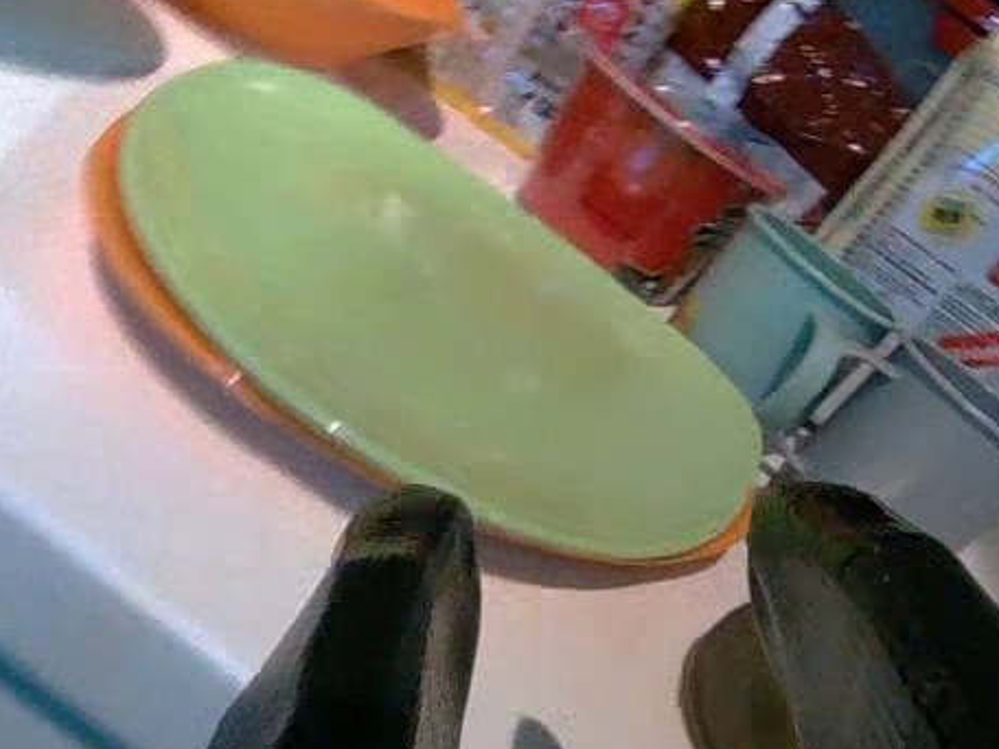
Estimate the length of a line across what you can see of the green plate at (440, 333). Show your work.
True size ~ 19.9 cm
Edge pixels: (131, 117), (723, 531)
Size in pixels = sqrt((723 - 131)**2 + (531 - 117)**2) = 722 px
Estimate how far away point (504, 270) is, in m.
0.341
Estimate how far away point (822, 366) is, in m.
0.352
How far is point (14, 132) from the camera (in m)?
0.233
